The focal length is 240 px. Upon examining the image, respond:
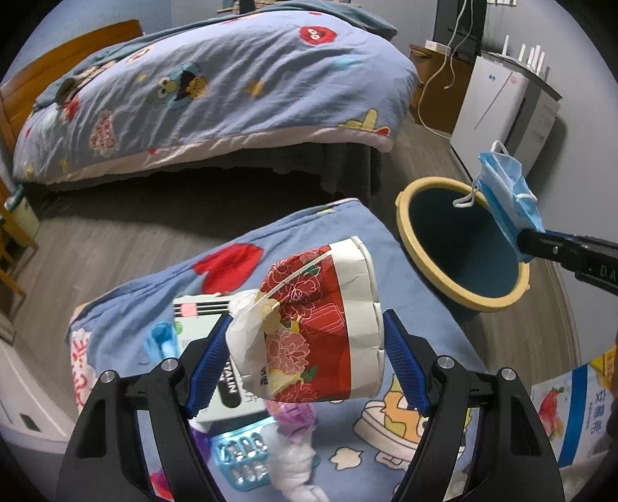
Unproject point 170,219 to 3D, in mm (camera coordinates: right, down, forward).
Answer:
(-428, -109, 643)

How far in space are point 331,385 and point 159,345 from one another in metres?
0.182

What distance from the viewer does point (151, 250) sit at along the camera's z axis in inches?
22.80

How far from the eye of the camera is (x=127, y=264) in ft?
1.799

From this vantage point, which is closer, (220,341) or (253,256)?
(220,341)

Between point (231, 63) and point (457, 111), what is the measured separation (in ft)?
4.195

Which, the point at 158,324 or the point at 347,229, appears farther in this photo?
the point at 347,229

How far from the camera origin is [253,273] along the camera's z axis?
11.26 inches

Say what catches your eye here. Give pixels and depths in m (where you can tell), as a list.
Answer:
- bed [216, 89]: 0.383 m
- pinkish-purple wrapper [293, 416]: 0.178 m
- blue cartoon quilt [146, 293]: 0.250 m
- blue blister pack [243, 459]
- wood floor [96, 247]
- crushed paper cup [320, 324]: 0.107 m

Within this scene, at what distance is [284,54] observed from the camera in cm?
32.7

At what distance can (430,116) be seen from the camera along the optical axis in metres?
1.084

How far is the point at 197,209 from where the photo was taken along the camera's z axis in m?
0.668

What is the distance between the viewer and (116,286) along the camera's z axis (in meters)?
0.507

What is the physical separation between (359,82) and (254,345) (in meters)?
0.381

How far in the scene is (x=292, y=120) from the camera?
35.5cm

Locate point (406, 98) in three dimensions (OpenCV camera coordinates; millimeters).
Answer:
(159, -258, 305)

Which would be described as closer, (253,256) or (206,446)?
(206,446)

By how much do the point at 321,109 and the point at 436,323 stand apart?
1.155 feet
